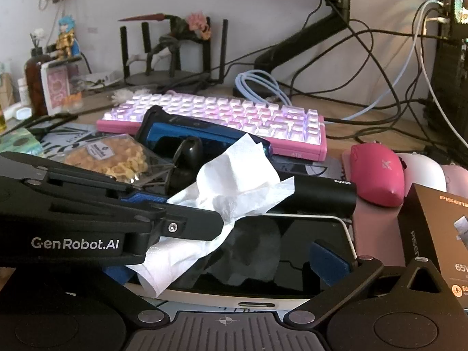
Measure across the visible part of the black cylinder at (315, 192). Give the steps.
Actual span: about 3.0 cm
Opposite edges: (313, 214), (317, 176)
Apparent span = sqrt((317 - 313)^2 + (214 - 176)^2) = 38 px
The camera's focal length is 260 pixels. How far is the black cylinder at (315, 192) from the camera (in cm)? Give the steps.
Distance = focal length * actual span / apparent span = 260 * 3.0 / 38 = 20.5 cm
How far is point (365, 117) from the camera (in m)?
0.440
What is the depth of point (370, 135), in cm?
37.3
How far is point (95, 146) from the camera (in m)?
0.243
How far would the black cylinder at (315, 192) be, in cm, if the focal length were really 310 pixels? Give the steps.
Distance = focal length * actual span / apparent span = 310 * 3.0 / 38 = 24.5 cm
